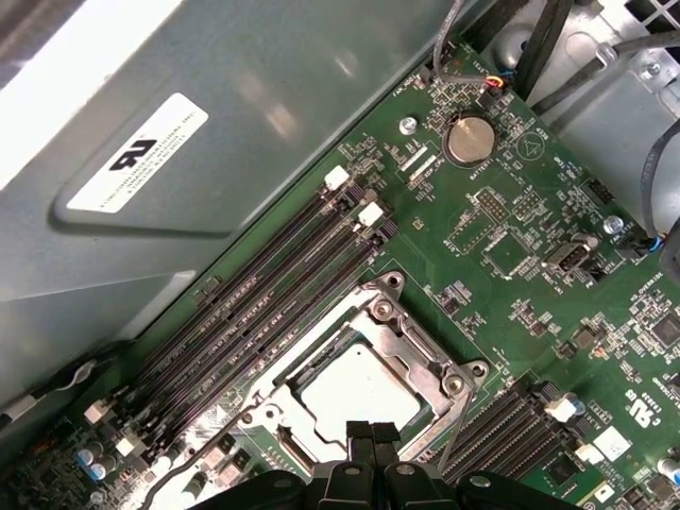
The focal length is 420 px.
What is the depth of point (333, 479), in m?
0.100
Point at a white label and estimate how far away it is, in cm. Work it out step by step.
Pixel: (177, 119)
Opposite edges: (89, 210), (193, 103)
Apparent size = sqrt((193 - 89)**2 + (210 - 103)**2) = 149 px
Physical size ~ 3.0 cm
Distance = focal length * physical size / apparent size = 420 * 3.0 / 149 = 8.5 cm
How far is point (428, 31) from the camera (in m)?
0.165
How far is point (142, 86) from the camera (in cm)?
6.6
